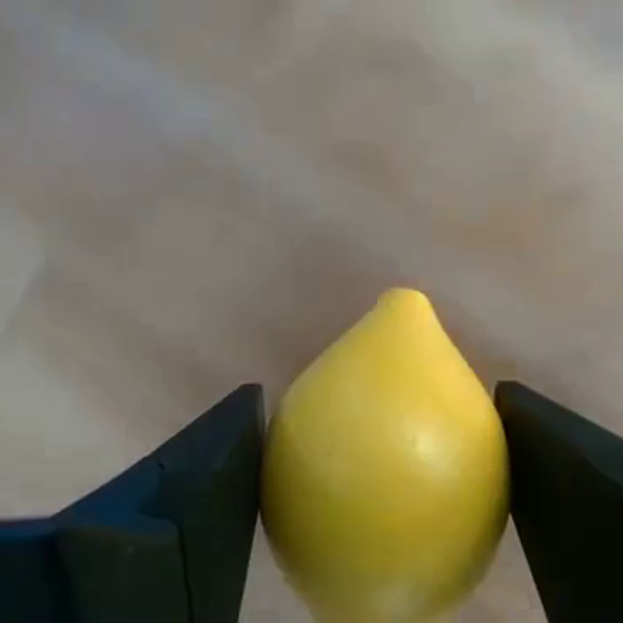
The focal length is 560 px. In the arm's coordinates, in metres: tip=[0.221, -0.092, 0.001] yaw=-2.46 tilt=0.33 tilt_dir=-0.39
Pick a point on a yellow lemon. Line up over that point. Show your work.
Yellow lemon: at (385, 440)
Spot straight below the gripper: (388, 408)
Error right in the picture ≈ 0.001 m
Error up in the picture ≈ 0.002 m
Picture right, in the arm's axes = (cos(yaw), sin(yaw)) = (cos(-2.46), sin(-2.46)) = (-0.777, -0.630)
Picture up, in the arm's axes = (-sin(yaw), cos(yaw)) = (0.630, -0.777)
Move = error right × picture right + error up × picture up = 0.001 × (-0.777, -0.630) + 0.002 × (0.630, -0.777) = (0.000, -0.002) m
Target = tip + move = (0.221, -0.092) + (0.000, -0.002) = (0.221, -0.094) m
Length of the move = √(0.000² + (-0.002)²) = 0.002 m
Lined up already (within 0.02 m)? 0.002 < 0.02, so yes
